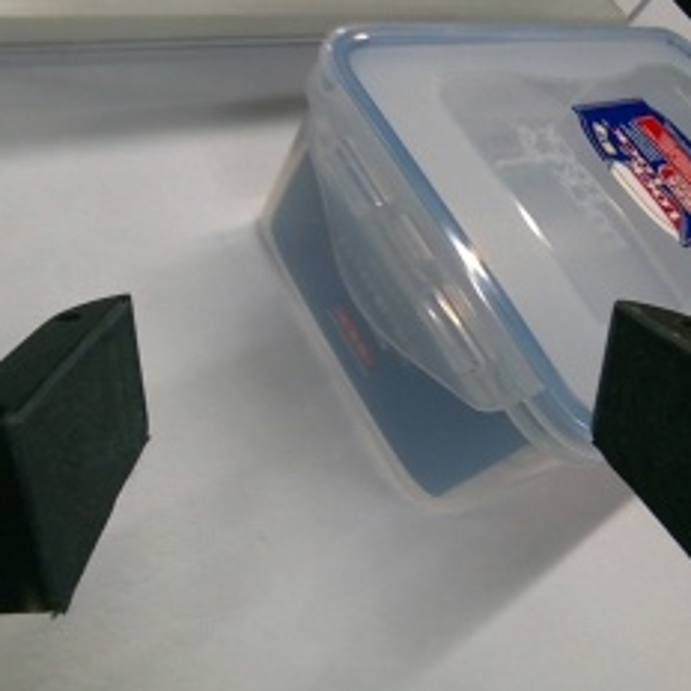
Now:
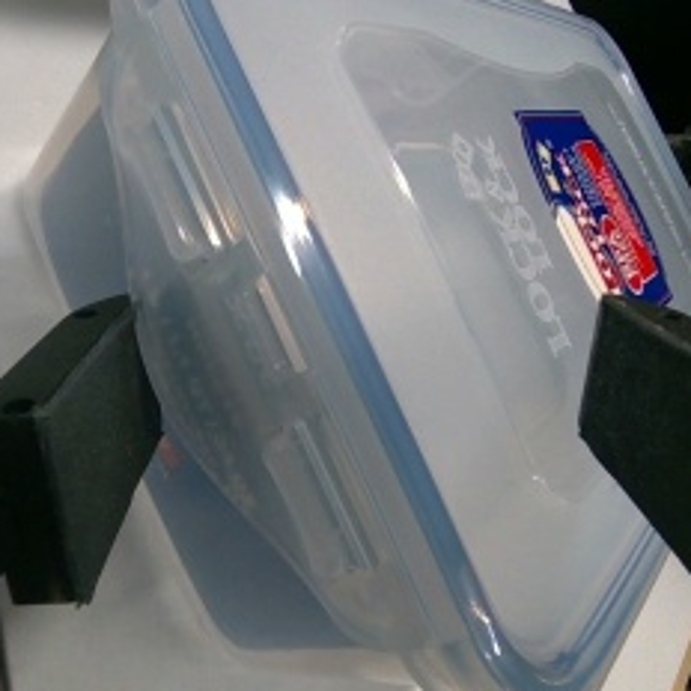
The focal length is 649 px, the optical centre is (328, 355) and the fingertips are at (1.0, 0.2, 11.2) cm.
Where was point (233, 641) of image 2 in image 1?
[428, 491]
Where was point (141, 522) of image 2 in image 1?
[339, 399]
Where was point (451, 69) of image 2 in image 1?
[517, 88]
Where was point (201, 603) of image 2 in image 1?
[399, 463]
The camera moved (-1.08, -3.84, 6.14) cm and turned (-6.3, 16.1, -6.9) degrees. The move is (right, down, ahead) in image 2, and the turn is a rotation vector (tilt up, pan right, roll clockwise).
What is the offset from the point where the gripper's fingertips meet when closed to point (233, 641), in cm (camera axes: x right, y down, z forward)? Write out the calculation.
Same point in image 1: (428, 491)
Lens distortion: small
Corrected for the turn = (428, 491) rotated by (6.3, -16.1, 6.9) degrees = (232, 417)
Shift in y = 417 - 641 = -224 px
Pixels from centre = 417 - 355 = 62 px
Depth = (focal length * move down - pixels from centre * move ahead) / shift = (649 * (-3.84) - 62 * 6.14) / (-224) = (-2492.16 - 380.68) / (-224) = -2872.84 / (-224) = 12.8 cm
Right of the camera = (x - centre x) * depth / focal length = (233 - 328) * 12.8 / 649 = -1.9 cm
Down from the camera = (y - centre y) * depth / focal length = (641 - 355) * 12.8 / 649 = 5.6 cm
From the fingertips = (right, down, depth) - fingertips = (-1.9, 5.6, 12.8) - (1.0, 0.2, 11.2) = (-2.9, 5.4, 1.6) cm
Would the fingertips close on that exact spot? no
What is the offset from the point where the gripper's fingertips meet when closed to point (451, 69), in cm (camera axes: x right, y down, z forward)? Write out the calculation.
Same point in image 1: (517, 88)
Lens distortion: small
Corrected for the turn = (517, 88) rotated by (6.3, -16.1, 6.9) degrees = (369, 30)
Shift in x = 369 - 451 = -82 px
Pixels from centre = 369 - 328 = 41 px
Depth = (focal length * move right - pixels from centre * move ahead) / shift = (649 * (-1.08) - 41 * 6.14) / (-82) = (-700.92 - 251.74) / (-82) = -952.66 / (-82) = 11.6 cm
Right of the camera = (x - centre x) * depth / focal length = (451 - 328) * 11.6 / 649 = 2.2 cm
Down from the camera = (y - centre y) * depth / focal length = (69 - 355) * 11.6 / 649 = -5.1 cm
From the fingertips = (right, down, depth) - fingertips = (2.2, -5.1, 11.6) - (1.0, 0.2, 11.2) = (1.2, -5.3, 0.4) cm
Would the fingertips close on that exact spot? no
